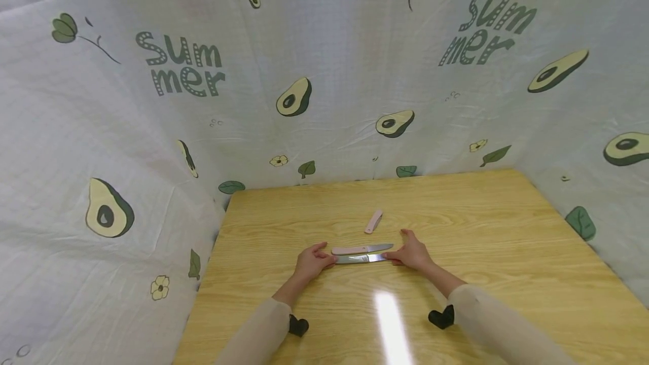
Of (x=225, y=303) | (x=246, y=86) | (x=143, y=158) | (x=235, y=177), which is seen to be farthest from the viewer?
(x=235, y=177)

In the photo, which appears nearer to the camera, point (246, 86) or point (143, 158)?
point (143, 158)

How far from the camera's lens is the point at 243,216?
0.766 metres

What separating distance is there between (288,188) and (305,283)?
1.309 feet

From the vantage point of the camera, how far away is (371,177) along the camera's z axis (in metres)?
0.821

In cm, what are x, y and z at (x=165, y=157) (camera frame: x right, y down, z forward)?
(-34.9, -6.1, 51.2)

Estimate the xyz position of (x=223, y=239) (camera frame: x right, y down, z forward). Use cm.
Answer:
(-30.7, 19.4, 71.2)

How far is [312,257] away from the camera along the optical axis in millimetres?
570

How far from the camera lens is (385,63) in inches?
19.06

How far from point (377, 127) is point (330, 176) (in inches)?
10.09

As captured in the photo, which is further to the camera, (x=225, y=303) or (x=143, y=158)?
(x=225, y=303)

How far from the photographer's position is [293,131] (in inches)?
24.51

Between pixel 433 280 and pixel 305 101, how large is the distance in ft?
1.723

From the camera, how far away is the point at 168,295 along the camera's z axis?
0.503 m

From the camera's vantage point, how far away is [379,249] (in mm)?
636

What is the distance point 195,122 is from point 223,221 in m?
0.359

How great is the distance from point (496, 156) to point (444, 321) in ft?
1.937

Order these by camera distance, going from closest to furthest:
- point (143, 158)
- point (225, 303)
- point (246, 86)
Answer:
1. point (143, 158)
2. point (246, 86)
3. point (225, 303)

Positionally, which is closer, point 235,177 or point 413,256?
point 413,256

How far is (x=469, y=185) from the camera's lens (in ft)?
2.509

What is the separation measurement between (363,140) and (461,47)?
0.307 meters

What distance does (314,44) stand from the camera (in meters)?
0.455

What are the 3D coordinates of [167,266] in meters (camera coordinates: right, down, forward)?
(-0.333, 0.200, 0.496)
